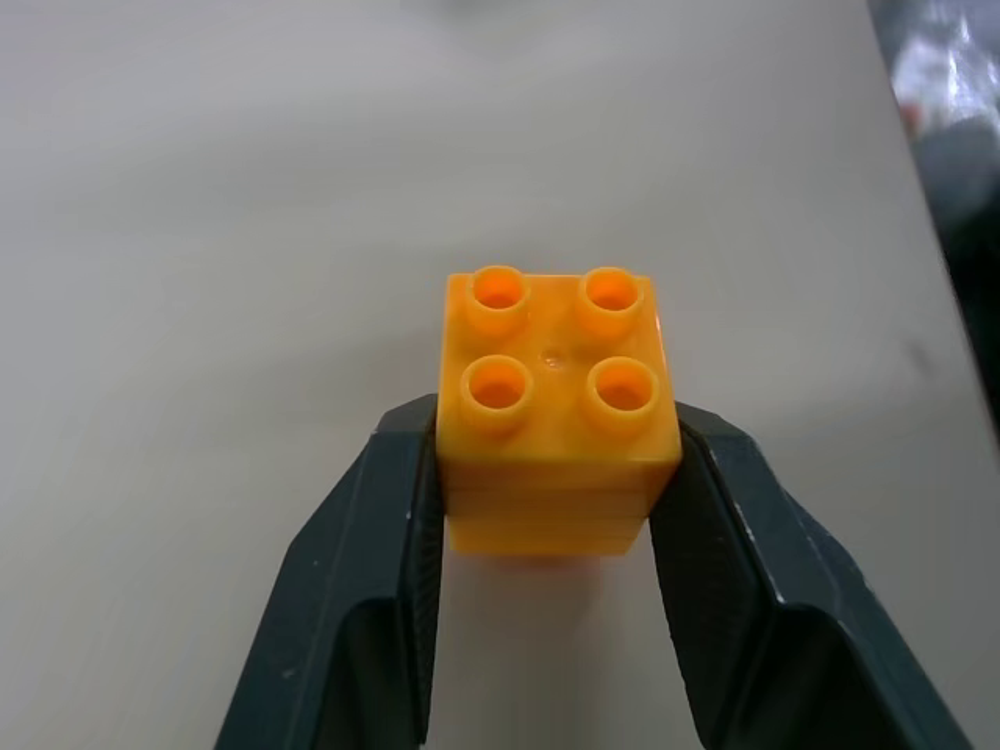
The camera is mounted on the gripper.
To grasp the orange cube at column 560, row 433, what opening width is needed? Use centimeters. 3.1 cm
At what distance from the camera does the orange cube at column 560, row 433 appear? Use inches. 3.1 in
